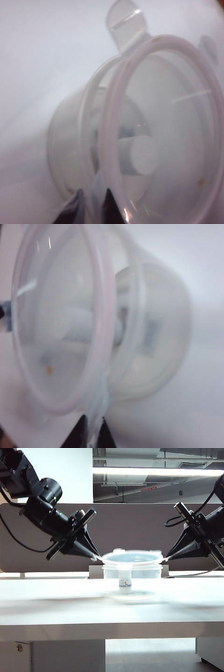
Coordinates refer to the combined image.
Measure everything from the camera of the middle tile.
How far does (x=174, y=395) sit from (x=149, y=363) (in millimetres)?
34

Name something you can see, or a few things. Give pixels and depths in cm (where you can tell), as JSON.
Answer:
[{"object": "lid", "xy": [59, 313]}, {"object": "box", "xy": [165, 345], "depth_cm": 18.5}]

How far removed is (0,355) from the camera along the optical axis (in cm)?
56.4

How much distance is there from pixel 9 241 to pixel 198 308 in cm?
66.6

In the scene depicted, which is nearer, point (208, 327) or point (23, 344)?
point (208, 327)

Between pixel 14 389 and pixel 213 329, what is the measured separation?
439 mm

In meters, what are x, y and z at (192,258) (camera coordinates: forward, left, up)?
(0.177, -0.067, 0.064)

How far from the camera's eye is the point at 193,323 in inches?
6.66

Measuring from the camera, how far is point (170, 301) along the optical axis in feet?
0.610

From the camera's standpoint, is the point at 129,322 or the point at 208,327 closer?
the point at 208,327

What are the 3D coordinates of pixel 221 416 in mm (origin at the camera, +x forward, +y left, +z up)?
(146, -75, -55)

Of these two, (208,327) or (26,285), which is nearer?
(208,327)

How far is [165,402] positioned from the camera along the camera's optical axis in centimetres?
18.1

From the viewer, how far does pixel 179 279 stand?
7.23 inches

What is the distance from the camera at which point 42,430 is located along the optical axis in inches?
13.71

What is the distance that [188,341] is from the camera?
17.1 centimetres

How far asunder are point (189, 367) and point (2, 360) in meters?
0.517

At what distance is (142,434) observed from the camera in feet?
0.641
